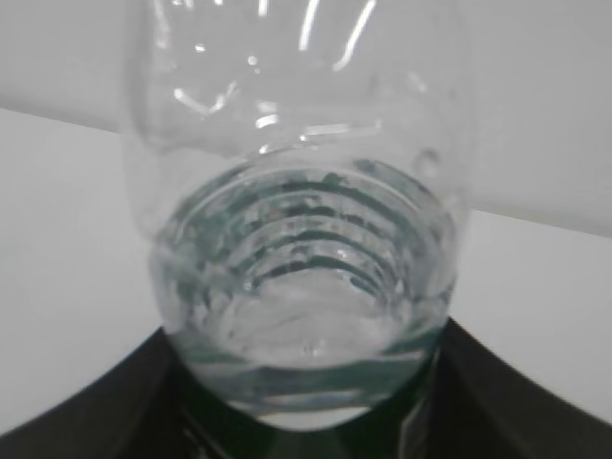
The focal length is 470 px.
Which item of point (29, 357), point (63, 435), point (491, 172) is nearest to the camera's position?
point (63, 435)

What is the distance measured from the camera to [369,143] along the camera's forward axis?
32.5 centimetres

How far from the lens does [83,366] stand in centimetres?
25.9

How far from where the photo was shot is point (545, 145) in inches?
13.78

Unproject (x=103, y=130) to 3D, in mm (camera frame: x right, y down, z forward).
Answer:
(-213, -104, 499)

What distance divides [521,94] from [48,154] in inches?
16.34

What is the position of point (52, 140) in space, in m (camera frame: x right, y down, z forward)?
(-0.254, -0.089, 0.476)

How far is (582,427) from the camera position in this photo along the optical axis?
2.60 inches

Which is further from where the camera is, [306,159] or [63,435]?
[306,159]

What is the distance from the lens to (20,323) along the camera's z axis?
28.2cm

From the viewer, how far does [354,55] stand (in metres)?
0.299

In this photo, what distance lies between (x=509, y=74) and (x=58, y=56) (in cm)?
40.7

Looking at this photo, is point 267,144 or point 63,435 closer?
point 63,435

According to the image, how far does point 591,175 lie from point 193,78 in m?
0.300

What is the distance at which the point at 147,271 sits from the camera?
321 mm

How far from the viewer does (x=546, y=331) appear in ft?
0.961

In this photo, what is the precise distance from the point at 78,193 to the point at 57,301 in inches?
5.18
